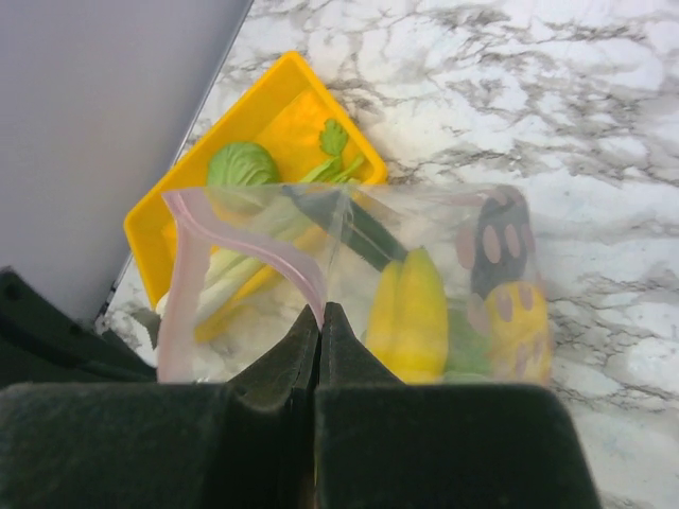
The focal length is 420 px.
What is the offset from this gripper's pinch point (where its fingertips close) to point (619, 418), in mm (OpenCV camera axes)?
(254, 125, 220)

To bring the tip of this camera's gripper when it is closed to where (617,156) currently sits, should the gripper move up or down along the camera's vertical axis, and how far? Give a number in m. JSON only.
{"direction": "up", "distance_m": 0.120}

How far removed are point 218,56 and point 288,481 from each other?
2.722ft

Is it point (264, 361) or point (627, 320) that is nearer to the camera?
point (264, 361)

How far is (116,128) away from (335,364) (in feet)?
2.360

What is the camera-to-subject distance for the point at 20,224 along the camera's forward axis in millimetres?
613

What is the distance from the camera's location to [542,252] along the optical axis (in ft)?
1.395

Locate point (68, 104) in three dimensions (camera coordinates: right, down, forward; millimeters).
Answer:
(-398, -222, 599)

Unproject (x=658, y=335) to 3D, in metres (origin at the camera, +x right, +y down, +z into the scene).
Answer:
(0.283, 0.071, 0.368)

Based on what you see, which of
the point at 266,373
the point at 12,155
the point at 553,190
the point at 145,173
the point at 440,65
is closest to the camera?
the point at 266,373

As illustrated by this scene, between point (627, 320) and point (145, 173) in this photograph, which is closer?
point (627, 320)

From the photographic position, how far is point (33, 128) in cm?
57.8

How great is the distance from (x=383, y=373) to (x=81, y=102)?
2.317 feet

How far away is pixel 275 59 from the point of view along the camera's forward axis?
65.3 cm

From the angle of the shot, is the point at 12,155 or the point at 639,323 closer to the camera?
the point at 639,323

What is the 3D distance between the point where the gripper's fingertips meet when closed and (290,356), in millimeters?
56

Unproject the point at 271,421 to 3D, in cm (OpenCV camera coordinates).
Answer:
(-0.8, 1.7, 4.4)

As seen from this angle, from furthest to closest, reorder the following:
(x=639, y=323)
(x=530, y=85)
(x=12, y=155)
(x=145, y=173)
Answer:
1. (x=145, y=173)
2. (x=12, y=155)
3. (x=530, y=85)
4. (x=639, y=323)

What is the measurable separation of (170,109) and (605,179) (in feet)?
2.196

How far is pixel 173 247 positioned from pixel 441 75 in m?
0.474

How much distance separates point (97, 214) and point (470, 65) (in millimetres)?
624

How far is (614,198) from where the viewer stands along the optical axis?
0.405m

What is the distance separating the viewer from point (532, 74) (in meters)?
0.465

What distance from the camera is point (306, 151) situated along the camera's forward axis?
1.920 feet

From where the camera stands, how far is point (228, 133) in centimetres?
60.1

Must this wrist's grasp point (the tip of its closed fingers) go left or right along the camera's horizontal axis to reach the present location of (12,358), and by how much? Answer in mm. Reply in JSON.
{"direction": "left", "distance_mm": 133}

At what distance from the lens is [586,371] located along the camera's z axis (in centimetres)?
38.7
